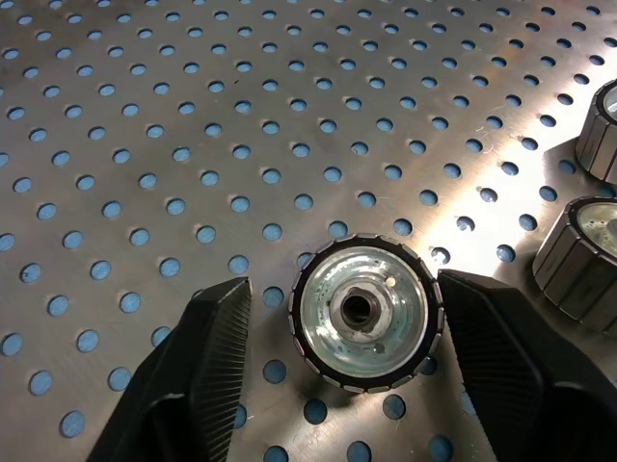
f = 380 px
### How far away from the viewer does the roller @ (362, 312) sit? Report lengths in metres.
0.097

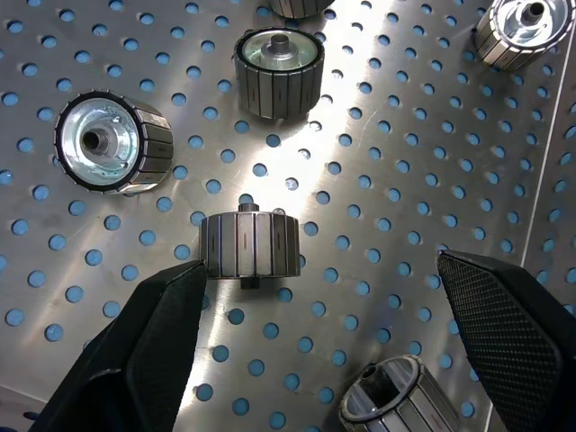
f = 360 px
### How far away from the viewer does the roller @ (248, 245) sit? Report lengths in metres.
0.123

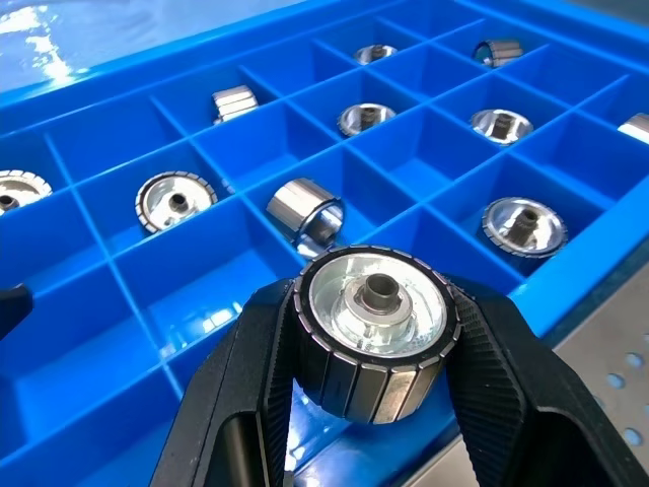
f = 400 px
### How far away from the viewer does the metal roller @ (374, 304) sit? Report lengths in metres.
0.081

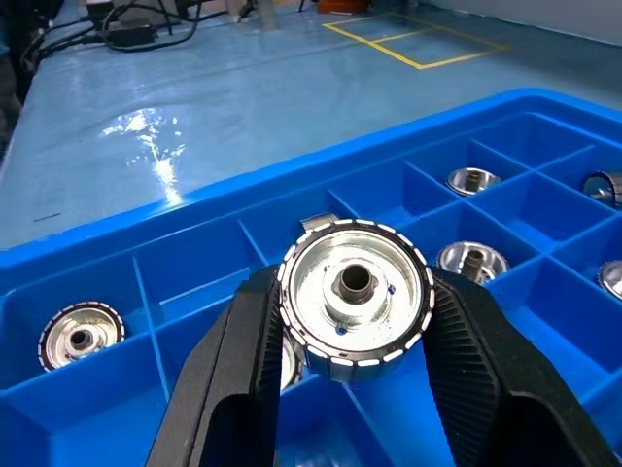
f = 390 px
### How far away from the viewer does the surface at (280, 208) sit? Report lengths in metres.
0.199

